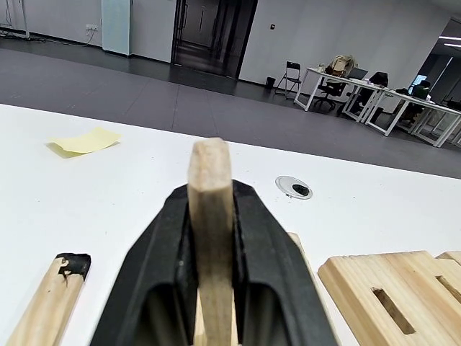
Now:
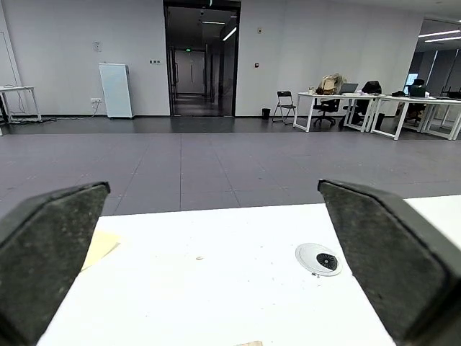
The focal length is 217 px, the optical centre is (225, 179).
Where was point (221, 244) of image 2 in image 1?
hidden
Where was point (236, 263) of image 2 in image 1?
hidden
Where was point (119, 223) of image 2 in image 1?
[120, 127]
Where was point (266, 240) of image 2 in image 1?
[252, 167]
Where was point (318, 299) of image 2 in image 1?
[286, 209]
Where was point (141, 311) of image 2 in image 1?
[139, 189]
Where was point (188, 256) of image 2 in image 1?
[182, 163]
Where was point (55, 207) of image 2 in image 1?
on the gripper
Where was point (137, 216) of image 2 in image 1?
[136, 126]
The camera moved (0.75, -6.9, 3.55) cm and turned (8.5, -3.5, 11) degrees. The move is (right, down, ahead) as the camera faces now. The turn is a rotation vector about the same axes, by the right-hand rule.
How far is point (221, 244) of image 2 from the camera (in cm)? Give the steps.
Same point in image 1: hidden, so can't triangulate
Depth by eye ≈ 31.8 cm
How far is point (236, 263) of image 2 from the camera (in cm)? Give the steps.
Same point in image 1: hidden, so can't triangulate
Depth by eye ≈ 28.8 cm
